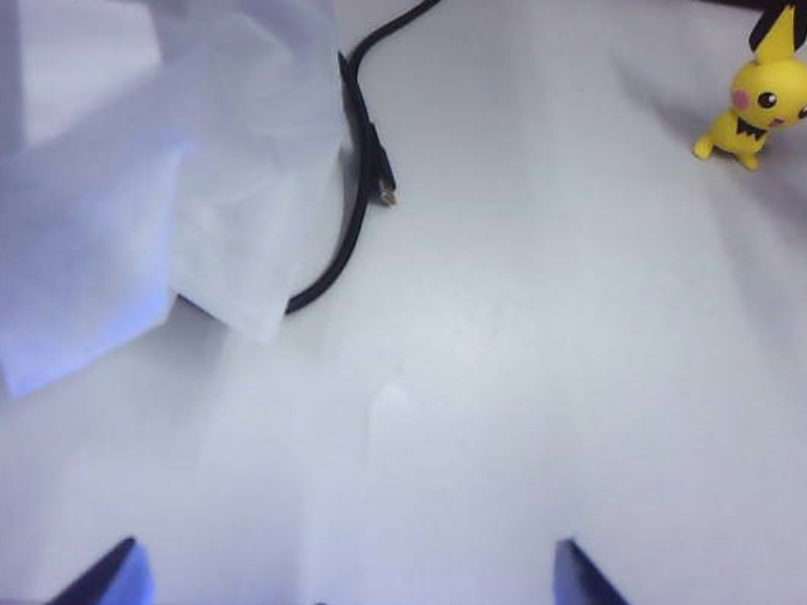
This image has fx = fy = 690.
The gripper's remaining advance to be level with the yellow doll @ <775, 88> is 0.211 meters.
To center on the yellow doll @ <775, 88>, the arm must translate right.
